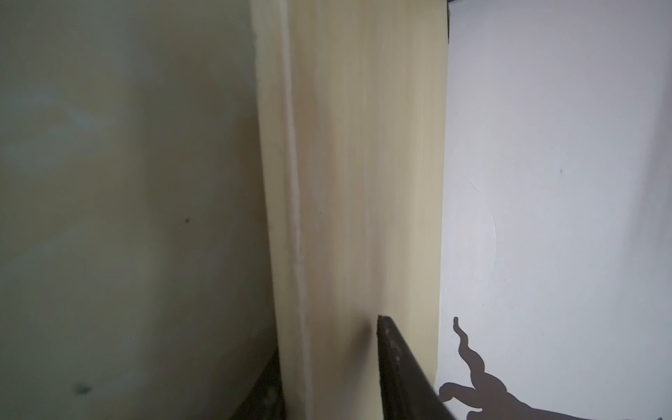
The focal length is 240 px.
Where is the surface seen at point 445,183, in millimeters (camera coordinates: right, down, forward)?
(166, -26, 365)

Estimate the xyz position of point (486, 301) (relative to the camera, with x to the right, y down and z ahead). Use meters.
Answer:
(0.229, 0.145, 0.362)

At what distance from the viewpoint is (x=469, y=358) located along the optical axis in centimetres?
39.0

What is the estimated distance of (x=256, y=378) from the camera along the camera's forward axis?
84 millimetres

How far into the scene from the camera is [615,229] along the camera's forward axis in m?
0.276

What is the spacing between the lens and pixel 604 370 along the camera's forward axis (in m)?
0.302

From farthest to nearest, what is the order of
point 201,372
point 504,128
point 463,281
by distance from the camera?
point 463,281 > point 504,128 > point 201,372

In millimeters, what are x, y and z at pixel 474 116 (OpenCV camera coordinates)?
(193, -113, 333)

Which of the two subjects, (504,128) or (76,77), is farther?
(504,128)

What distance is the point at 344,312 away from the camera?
0.083 m

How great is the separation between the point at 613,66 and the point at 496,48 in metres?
0.118

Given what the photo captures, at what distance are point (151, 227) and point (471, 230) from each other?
0.391 m

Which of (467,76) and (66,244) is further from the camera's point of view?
(467,76)

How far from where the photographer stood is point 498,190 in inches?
13.04

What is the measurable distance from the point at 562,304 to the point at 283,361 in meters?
0.413

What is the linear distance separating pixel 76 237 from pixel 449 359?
0.503 meters

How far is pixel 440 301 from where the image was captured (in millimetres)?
398

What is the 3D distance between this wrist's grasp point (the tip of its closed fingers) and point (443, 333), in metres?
0.391

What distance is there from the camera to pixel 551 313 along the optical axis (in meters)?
0.322

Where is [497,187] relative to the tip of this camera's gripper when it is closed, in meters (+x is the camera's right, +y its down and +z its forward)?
(0.224, -0.069, 0.236)

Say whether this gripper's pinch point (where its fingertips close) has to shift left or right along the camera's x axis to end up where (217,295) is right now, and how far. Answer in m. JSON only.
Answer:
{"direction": "left", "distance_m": 0.036}

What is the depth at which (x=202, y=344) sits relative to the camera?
0.067 m

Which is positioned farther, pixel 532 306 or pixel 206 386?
pixel 532 306

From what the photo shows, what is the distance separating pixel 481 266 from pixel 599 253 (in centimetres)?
12.7

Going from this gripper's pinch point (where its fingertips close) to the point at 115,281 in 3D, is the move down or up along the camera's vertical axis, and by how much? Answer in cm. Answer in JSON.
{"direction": "up", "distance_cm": 3.4}

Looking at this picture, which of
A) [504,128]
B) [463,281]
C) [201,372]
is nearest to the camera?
[201,372]

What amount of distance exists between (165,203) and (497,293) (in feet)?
1.403
